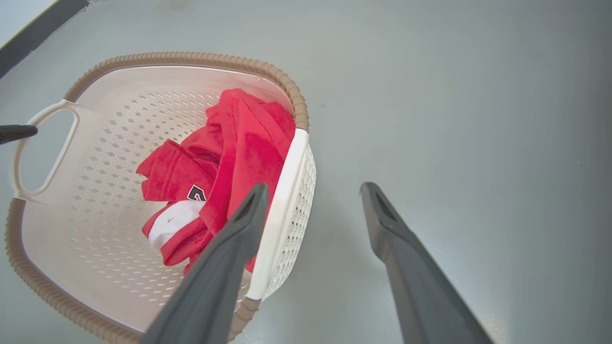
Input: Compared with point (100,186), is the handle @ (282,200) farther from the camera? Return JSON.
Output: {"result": false}
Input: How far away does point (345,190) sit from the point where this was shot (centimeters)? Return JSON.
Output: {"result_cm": 30}
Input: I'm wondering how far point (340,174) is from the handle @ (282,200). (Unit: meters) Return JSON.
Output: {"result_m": 0.17}
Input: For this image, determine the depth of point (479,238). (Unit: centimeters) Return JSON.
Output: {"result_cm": 24}
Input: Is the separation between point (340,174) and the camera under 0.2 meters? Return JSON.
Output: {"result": false}
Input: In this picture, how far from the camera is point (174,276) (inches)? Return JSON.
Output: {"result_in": 10}
